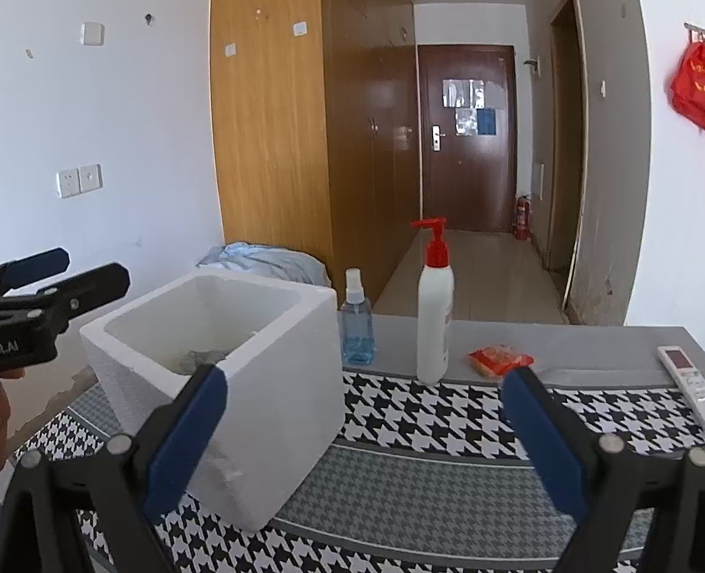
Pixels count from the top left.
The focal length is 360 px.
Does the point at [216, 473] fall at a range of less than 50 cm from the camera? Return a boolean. true
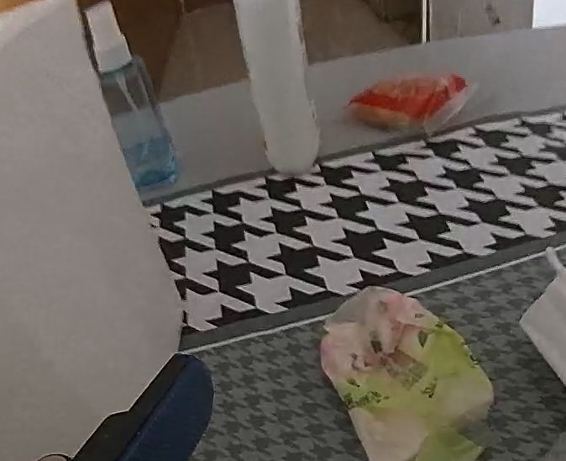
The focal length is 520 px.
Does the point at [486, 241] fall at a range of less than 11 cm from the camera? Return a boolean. false
